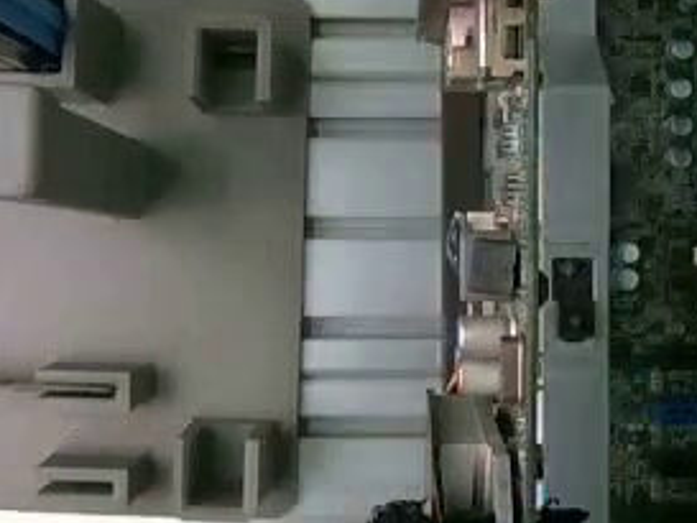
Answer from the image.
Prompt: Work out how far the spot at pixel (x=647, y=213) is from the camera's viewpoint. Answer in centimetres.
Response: It's 37.5 cm away.

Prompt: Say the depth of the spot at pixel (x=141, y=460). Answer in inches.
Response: About 15.6 in from the camera.

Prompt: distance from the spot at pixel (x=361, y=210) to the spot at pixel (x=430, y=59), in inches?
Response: The distance is about 2.6 in.

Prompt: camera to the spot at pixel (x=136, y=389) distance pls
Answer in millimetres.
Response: Maybe 383 mm.

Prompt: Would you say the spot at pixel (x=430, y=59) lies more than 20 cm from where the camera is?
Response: yep

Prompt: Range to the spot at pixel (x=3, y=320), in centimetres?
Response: 40.4 cm or so.

